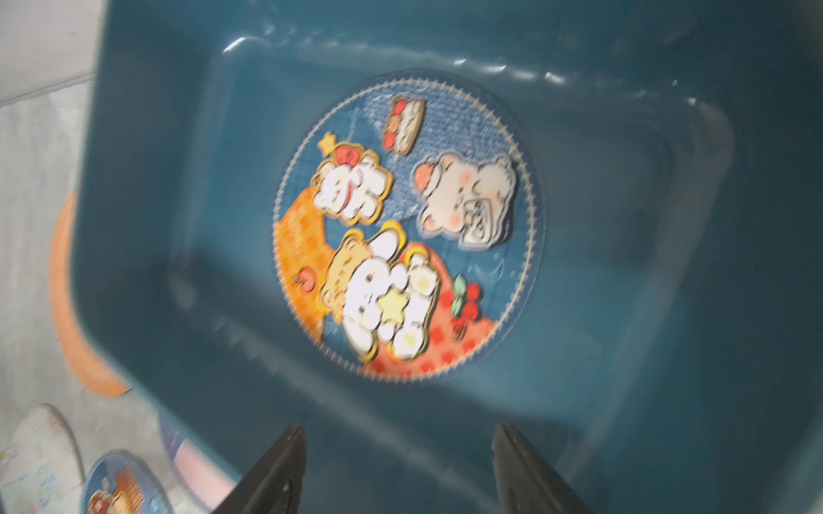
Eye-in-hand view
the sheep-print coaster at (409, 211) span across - 0.18 m.
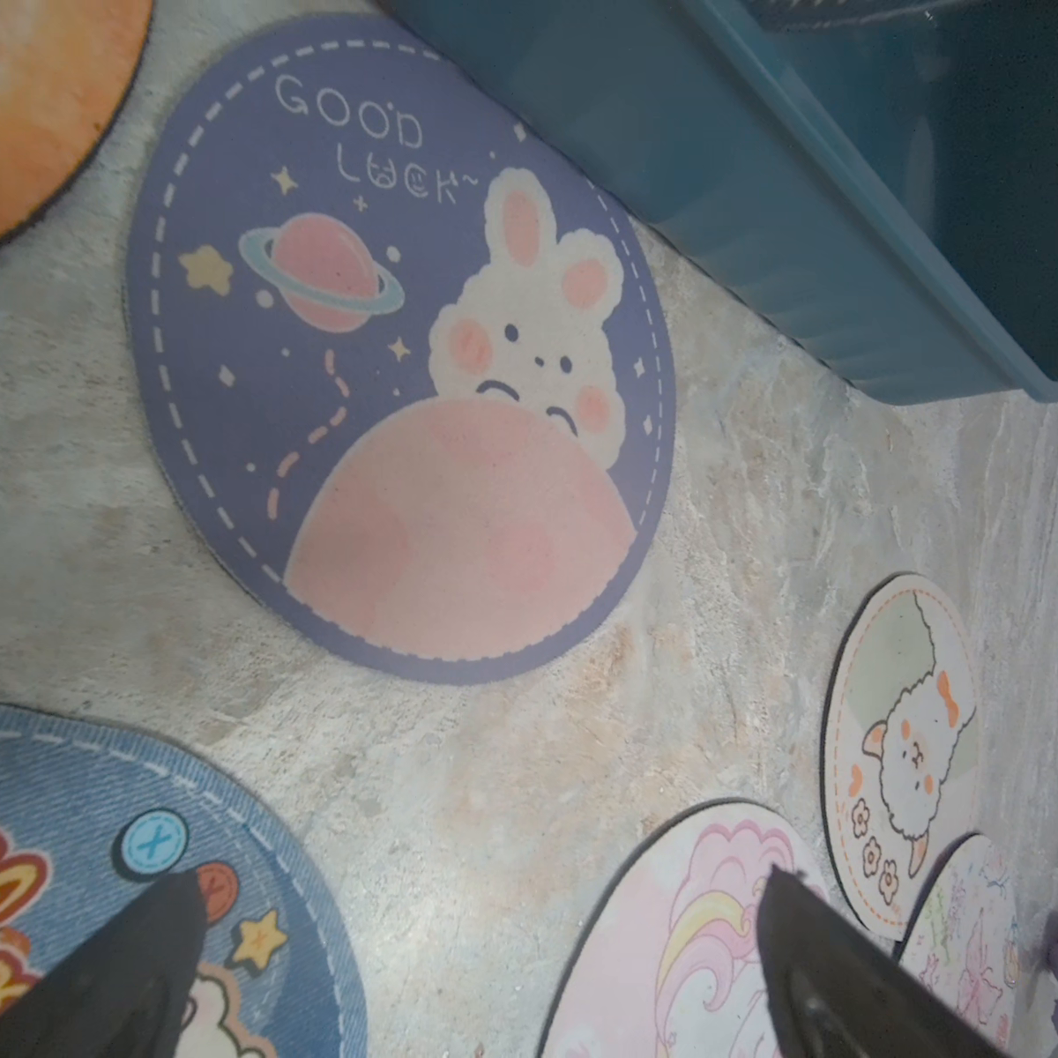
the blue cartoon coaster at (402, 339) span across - 0.17 m.
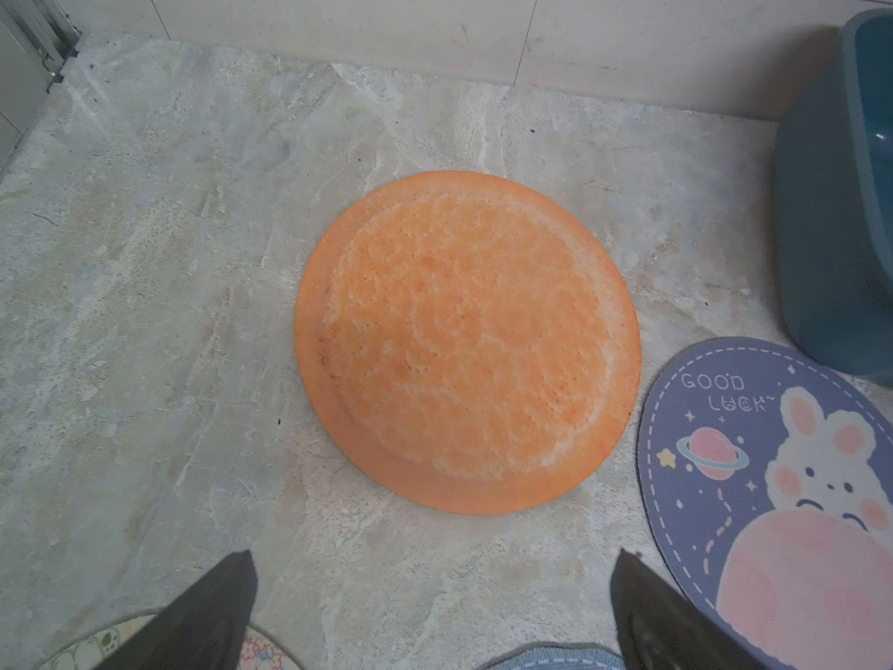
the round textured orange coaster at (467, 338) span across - 0.21 m.
